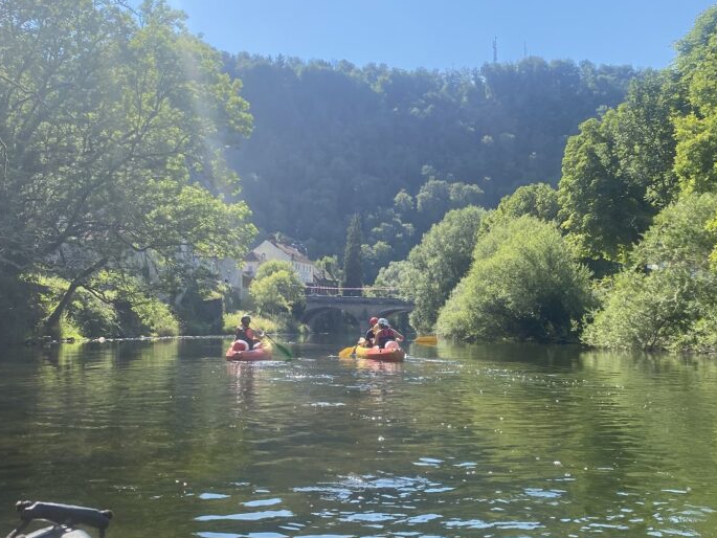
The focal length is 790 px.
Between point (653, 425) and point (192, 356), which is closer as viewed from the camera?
point (653, 425)

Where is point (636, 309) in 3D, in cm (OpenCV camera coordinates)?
(1106, 162, 3221)

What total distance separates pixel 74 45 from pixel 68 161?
3906 mm

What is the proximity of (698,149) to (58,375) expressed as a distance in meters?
23.3

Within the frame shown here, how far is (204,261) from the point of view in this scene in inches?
1356

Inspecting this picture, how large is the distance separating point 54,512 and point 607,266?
160ft

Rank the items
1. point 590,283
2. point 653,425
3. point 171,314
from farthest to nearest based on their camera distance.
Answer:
point 171,314 → point 590,283 → point 653,425

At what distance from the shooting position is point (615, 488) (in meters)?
7.33

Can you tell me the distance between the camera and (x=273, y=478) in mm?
7567

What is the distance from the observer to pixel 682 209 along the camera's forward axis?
3108 centimetres

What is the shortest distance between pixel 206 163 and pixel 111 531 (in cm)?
2637

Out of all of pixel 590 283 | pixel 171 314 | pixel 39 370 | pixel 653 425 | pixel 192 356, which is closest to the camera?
pixel 653 425

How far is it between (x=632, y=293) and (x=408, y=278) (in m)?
40.9

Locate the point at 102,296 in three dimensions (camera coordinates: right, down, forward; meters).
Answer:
(-10.77, 1.16, 32.68)

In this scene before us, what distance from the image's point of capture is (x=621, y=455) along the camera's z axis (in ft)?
29.2

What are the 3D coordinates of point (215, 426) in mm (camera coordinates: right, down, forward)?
(-2013, 2210, 10971)

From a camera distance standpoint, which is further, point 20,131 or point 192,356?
point 192,356

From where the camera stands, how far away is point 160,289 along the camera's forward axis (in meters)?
33.0

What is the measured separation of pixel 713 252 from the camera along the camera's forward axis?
94.2 feet

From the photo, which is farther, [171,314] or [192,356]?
[171,314]

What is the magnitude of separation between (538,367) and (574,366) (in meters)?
1.20

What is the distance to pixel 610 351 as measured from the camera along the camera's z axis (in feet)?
110

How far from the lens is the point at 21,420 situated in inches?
441
